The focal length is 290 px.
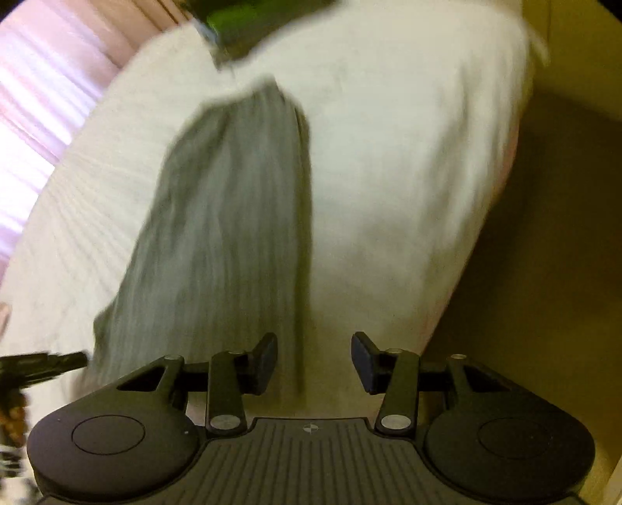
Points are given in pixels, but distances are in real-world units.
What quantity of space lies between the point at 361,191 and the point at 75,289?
1.728 feet

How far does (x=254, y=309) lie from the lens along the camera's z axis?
0.734 ft

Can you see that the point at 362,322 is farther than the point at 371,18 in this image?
No

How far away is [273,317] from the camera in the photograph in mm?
213

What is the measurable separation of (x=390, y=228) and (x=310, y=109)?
7.63 inches

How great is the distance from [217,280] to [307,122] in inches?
7.74

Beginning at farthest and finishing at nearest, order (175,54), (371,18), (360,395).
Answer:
(175,54) → (371,18) → (360,395)

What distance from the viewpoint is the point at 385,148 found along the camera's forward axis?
23.2 cm

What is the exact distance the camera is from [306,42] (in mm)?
384

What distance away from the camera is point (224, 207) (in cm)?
27.5

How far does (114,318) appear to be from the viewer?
320mm

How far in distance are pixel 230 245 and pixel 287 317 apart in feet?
0.291

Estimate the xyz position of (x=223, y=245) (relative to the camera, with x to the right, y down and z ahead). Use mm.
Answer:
(-74, -14, 257)

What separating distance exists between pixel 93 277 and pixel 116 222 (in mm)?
103

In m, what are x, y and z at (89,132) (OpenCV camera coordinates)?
(-0.820, -0.488, 0.787)

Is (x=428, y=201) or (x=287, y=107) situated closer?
(x=428, y=201)

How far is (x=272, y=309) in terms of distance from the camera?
216 mm

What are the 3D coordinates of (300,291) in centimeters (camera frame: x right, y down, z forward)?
(-0.3, 2.3, 21.5)

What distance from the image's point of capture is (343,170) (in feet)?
0.792

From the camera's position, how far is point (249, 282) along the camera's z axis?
234mm

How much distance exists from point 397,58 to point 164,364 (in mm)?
377

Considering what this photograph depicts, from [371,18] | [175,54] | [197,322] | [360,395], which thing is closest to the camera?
[360,395]

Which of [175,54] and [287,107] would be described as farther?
[175,54]
